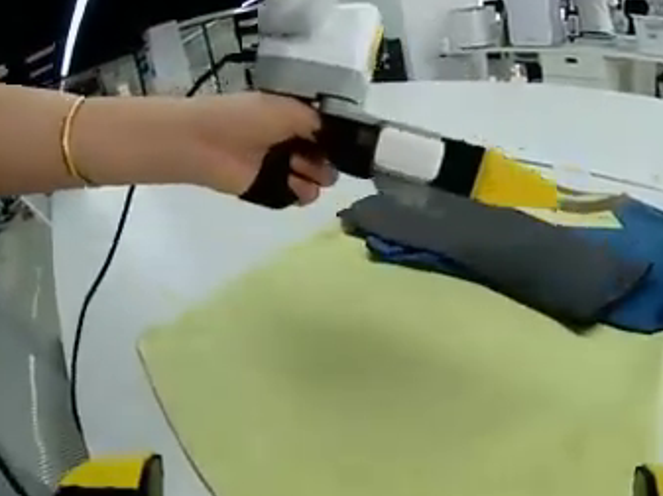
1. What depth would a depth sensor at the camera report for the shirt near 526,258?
Around 0.301 metres
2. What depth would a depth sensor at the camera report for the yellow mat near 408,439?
Around 0.200 metres
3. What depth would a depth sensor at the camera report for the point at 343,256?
Around 0.385 metres
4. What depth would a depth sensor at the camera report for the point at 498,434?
Around 0.185 metres
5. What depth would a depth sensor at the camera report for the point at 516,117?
Around 0.710 metres
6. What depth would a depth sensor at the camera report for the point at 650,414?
Around 0.157 metres
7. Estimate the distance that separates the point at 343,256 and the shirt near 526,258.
Around 0.165 metres
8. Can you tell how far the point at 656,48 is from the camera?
Around 1.502 metres
